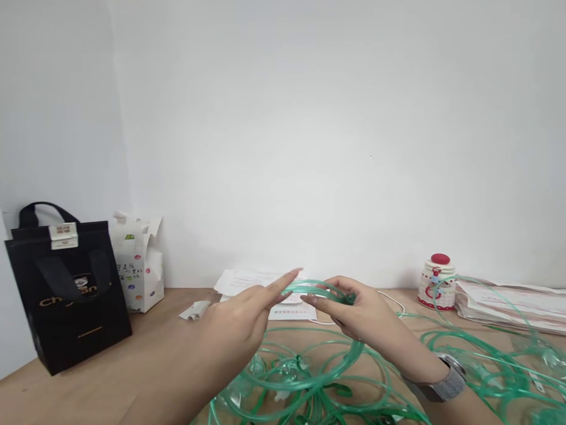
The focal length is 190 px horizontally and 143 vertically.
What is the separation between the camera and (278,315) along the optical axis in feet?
1.51

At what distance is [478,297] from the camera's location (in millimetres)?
439

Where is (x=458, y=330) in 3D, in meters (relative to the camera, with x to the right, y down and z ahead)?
(0.386, 0.342, 0.400)

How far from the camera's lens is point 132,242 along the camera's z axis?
0.51 meters

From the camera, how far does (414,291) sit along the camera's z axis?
0.59 meters

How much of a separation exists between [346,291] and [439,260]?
0.42 m

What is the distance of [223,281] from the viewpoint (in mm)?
517

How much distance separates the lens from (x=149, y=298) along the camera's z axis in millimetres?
507

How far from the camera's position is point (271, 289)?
194mm

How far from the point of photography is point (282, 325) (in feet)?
1.43

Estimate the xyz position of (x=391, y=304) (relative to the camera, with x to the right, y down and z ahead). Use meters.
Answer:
(0.297, 0.332, 0.507)

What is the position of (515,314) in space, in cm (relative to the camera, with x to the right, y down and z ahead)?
(51.3, 29.6, 39.8)

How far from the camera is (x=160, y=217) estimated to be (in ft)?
1.96

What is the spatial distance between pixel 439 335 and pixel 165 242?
2.504 feet

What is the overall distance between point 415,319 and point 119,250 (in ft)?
2.51
